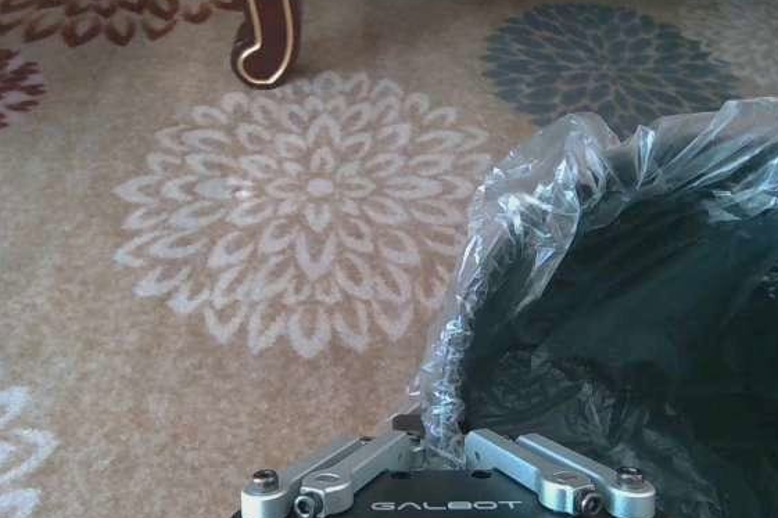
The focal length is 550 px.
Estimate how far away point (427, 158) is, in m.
0.68
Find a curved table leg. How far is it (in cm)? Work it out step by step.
Location: (266, 21)
Edges: (244, 23), (300, 23)
Size in the image = 300 - 244 = 56 px
Real size ~ 6.8 cm
Distance = focal length * real size / size in the image = 550 * 6.8 / 56 = 66.8 cm
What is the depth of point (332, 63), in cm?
77.4
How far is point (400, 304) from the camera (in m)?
0.55
